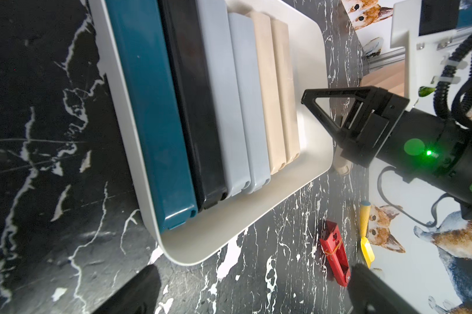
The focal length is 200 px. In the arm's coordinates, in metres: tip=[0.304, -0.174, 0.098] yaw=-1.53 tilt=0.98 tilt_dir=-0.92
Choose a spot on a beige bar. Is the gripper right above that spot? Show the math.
Beige bar: pixel (262, 25)
Where the gripper would land: (200, 250)
Gap right in the picture ~ 0.060 m
Gap up in the picture ~ 0.166 m
Picture right, in the arm's axes = (cos(yaw), sin(yaw)) = (cos(-1.53), sin(-1.53)) = (0.041, -0.999)
Picture up, in the arm's axes = (-sin(yaw), cos(yaw)) = (0.999, 0.041)
Move = gap right * picture right + gap up * picture up = 0.060 * (0.041, -0.999) + 0.166 * (0.999, 0.041) = (0.168, -0.053) m
New position = tip + move = (0.304, -0.174) + (0.168, -0.053) = (0.472, -0.227) m
Length of the move = sqrt(0.168**2 + (-0.053)**2) = 0.176 m
Lined up (within 0.02 m)? 0.176 >= 0.02, so no
